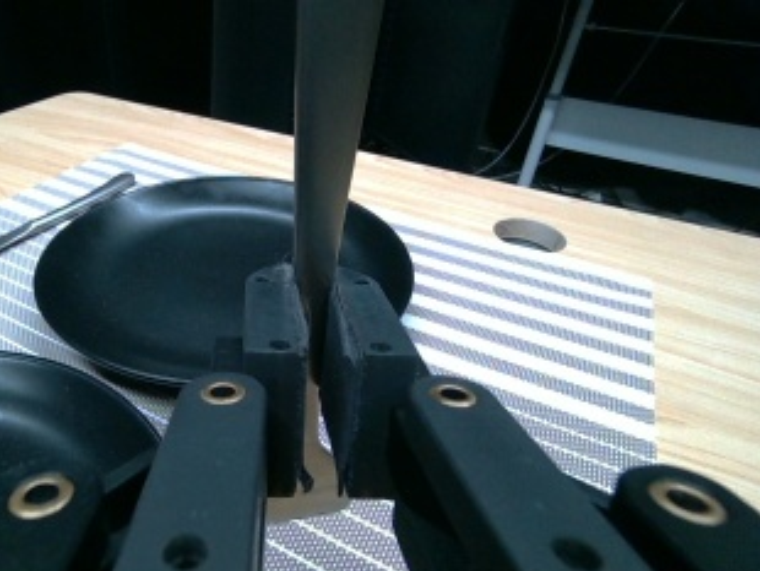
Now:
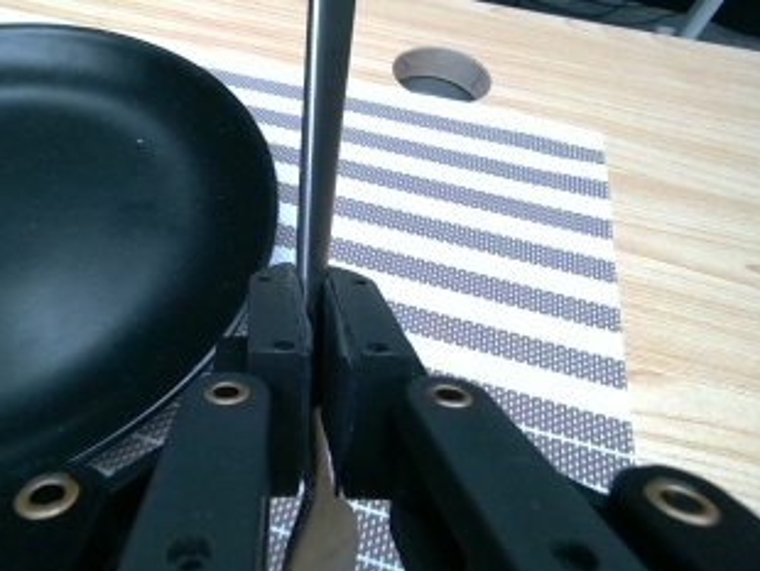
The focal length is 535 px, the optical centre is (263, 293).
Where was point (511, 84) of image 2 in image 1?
[583, 246]
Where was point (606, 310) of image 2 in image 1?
[643, 380]
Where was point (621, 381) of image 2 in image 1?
[650, 420]
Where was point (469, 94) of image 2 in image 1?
[550, 250]
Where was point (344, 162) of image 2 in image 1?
[456, 276]
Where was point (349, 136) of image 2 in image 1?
[460, 262]
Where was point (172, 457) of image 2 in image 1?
on the gripper
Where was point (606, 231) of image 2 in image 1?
[648, 336]
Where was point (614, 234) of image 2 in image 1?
[655, 339]
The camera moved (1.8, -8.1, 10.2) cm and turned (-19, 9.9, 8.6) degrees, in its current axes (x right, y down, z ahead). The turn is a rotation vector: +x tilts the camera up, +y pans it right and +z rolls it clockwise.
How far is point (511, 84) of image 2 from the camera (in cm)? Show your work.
Same point in image 1: (583, 246)
Lens distortion: small
Corrected for the turn = (583, 246) rotated by (19, -9.9, -8.6) degrees = (469, 24)
Shift in y = 24 − 84 = -60 px
Pixels from centre = 24 − 293 = -269 px
Depth = (focal length × move down − pixels from centre × move ahead) / shift = (535 × (-8.1) − (-269) × 10.2) / (-60) = (-4333.5 − (-2743.8)) / (-60) = -1589.7 / (-60) = 26.5 cm
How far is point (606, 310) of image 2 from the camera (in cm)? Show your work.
Same point in image 1: (643, 380)
Lens distortion: small
Corrected for the turn = (643, 380) rotated by (19, -9.9, -8.6) degrees = (518, 154)
Shift in y = 154 − 310 = -156 px
Pixels from centre = 154 − 293 = -139 px
Depth = (focal length × move down − pixels from centre × move ahead) / shift = (535 × (-8.1) − (-139) × 10.2) / (-156) = (-4333.5 − (-1417.8)) / (-156) = -2915.7 / (-156) = 18.7 cm
